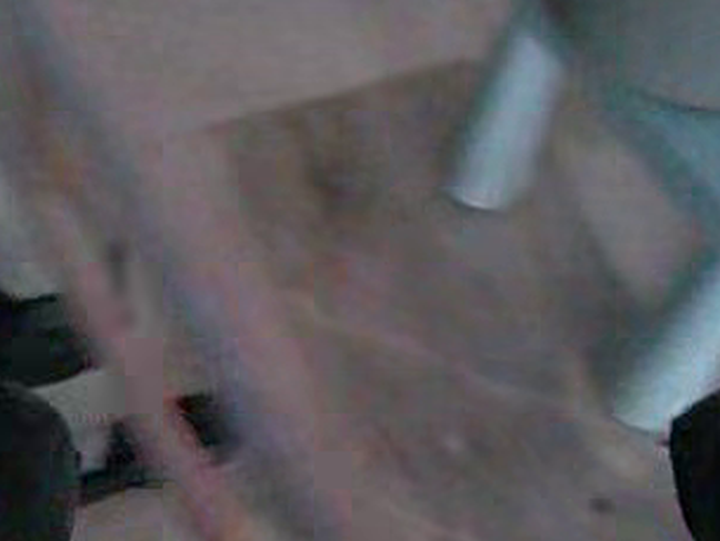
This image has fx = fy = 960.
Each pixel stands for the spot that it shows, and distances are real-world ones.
[request] How far off is the spot at [522, 355] from the spot at [371, 57]?
[reply] around 36.1 centimetres
[request] please estimate depth for the spot at [522, 355]
[reply] around 88.3 centimetres
[request] I need to know if the spot at [338, 62] is closer than 200 centimetres to the camera. (Y/N)
[reply] Y
[request] How far does the spot at [357, 360] lie from the point of view of this shot?
[reply] around 88.1 centimetres
[request] What's the depth to the spot at [371, 57]?
[reply] around 102.8 centimetres
[request] In this image, which is closer: the spot at [308, 147] or the spot at [591, 483]?
[reply] the spot at [591, 483]
[request] the depth at the spot at [487, 171]?
[reply] around 90.3 centimetres
